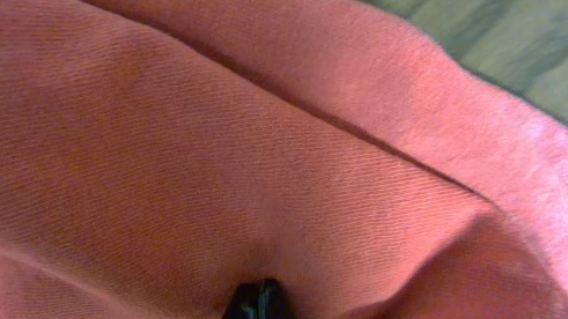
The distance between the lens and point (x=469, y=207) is 106 millimetres.
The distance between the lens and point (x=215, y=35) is 92 millimetres.
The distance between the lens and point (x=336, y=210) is 97 millimetres.
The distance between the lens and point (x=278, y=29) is 92 millimetres.
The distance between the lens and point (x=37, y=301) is 88 millimetres.
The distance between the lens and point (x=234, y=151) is 92 millimetres.
